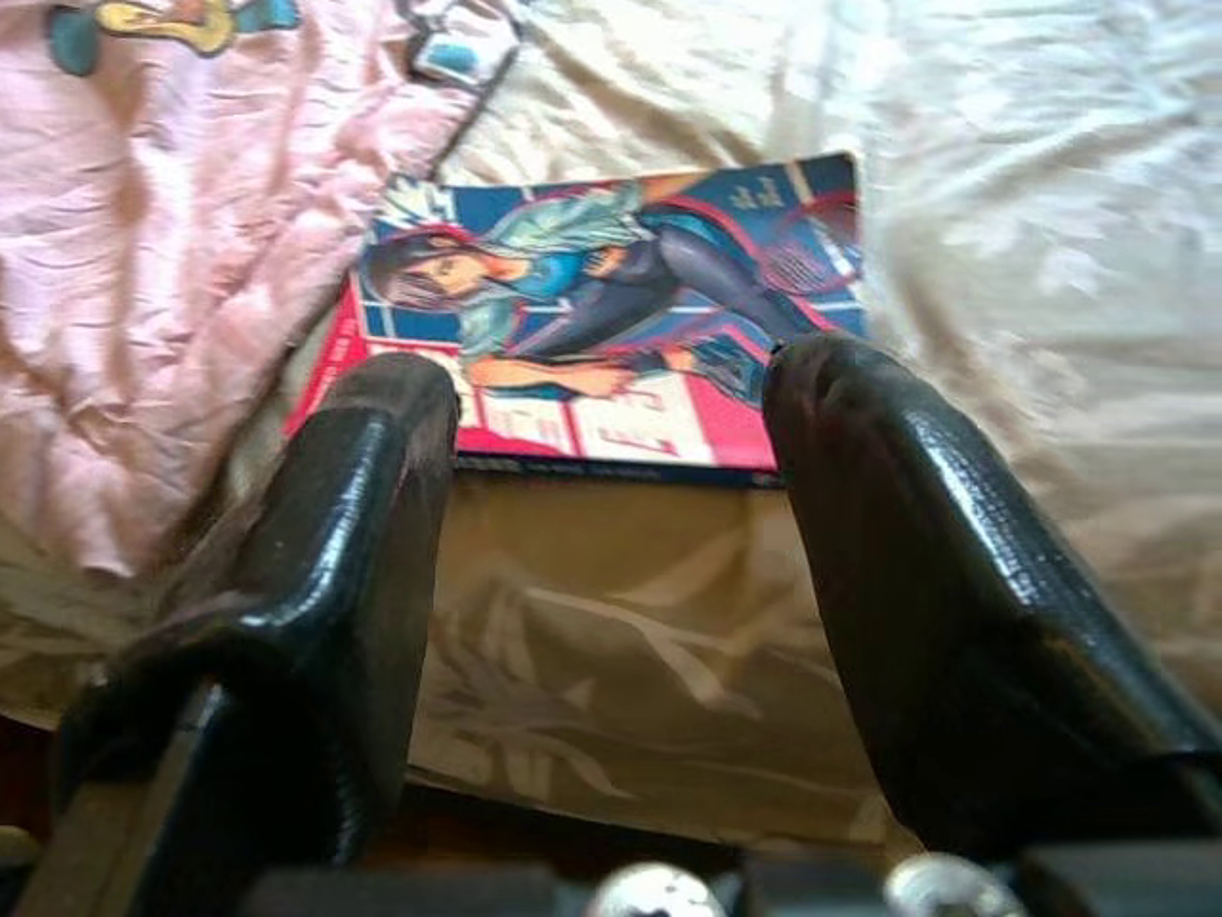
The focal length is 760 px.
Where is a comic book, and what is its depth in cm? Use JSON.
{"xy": [604, 319], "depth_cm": 29.7}
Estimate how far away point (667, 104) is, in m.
0.405
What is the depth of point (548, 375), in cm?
28.4
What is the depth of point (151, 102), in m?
0.389
